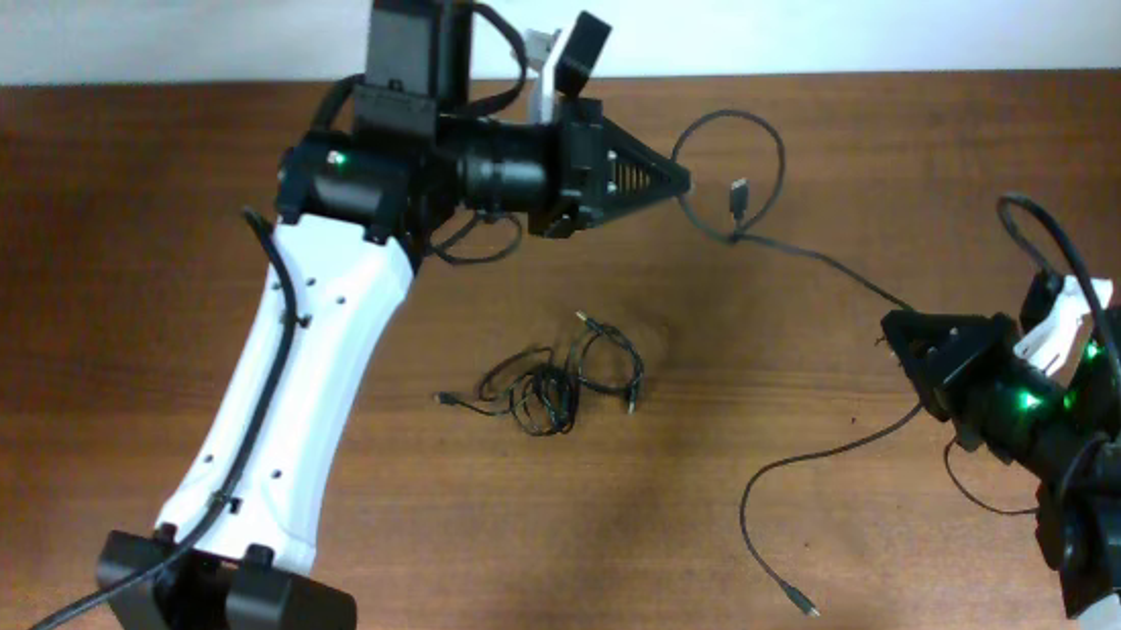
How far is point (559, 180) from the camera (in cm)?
55.8
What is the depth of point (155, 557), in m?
0.42
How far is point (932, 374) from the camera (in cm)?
61.4
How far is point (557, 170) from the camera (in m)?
0.56
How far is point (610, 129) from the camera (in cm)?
60.2
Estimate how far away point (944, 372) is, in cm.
61.0
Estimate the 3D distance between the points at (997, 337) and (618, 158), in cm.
27.6
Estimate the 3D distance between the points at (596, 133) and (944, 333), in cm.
29.3
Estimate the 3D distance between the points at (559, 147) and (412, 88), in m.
0.09
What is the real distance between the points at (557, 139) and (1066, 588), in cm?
39.9
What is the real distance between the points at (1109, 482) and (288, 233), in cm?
48.1
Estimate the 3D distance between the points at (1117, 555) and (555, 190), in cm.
37.5
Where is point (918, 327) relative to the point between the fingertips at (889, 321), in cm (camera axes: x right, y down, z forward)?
1.4, 0.6, -2.2
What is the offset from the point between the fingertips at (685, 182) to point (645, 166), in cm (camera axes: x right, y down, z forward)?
-2.8, -1.0, -0.5
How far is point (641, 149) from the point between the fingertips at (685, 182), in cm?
4.0
